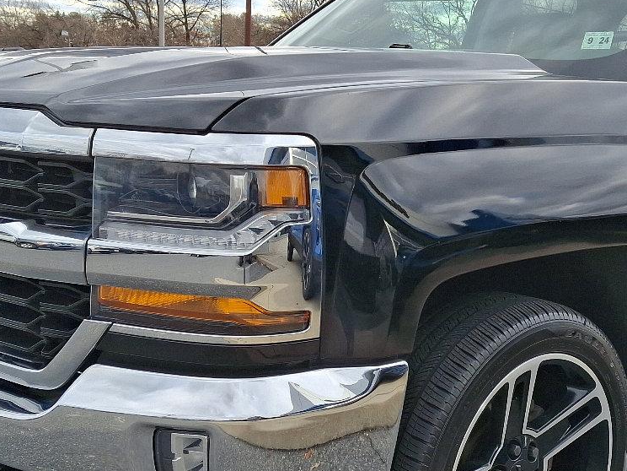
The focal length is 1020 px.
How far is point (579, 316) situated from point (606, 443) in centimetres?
37

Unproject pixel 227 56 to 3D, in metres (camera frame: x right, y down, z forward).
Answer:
(-0.19, -0.40, 2.41)

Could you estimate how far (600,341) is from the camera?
94.5 inches

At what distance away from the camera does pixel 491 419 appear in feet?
7.54

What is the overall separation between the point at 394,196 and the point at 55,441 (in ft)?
2.62

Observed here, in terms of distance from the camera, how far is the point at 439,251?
204cm

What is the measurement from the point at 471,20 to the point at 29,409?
191cm

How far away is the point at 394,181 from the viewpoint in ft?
6.54

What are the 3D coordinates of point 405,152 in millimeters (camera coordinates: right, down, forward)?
(184, -164, 2037)

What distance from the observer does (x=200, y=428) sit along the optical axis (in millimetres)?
1834

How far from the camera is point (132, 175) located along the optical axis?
192 cm

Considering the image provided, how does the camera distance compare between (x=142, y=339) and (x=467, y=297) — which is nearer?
(x=142, y=339)

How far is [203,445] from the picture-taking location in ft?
6.09

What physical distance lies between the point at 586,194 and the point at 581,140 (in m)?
0.15

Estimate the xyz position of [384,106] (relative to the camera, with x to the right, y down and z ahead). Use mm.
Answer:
(144, -255, 2059)

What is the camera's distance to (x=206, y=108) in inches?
76.1

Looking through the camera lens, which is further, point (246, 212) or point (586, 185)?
point (586, 185)

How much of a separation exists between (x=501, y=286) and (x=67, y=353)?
999 mm

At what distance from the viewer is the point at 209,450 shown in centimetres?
185

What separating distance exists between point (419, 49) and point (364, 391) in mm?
1373

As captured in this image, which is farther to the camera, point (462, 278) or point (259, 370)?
point (462, 278)
